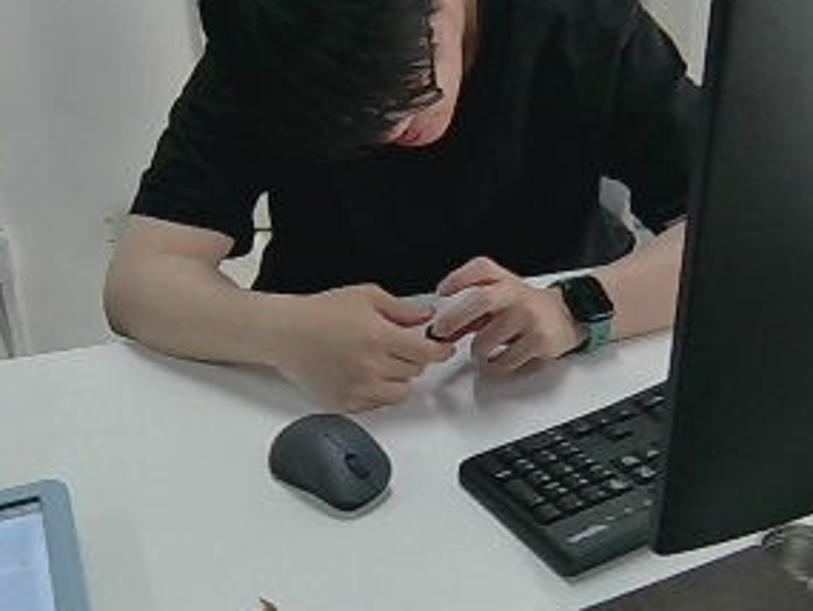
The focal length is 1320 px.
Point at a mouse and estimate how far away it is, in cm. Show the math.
Position in the image: (326, 455)
Edge pixels: (282, 431), (387, 489)
Apparent span = √((387 − 282)² + (489 − 431)²) = 120 px
Actual span ≈ 9.2 cm
Depth = focal length × actual span / apparent span = 1320 × 9.2 / 120 = 101.2 cm
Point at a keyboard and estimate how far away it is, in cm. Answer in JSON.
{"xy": [574, 489], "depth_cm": 91.5}
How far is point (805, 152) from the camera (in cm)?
55.6
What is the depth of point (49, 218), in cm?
238.5
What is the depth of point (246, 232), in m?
1.286
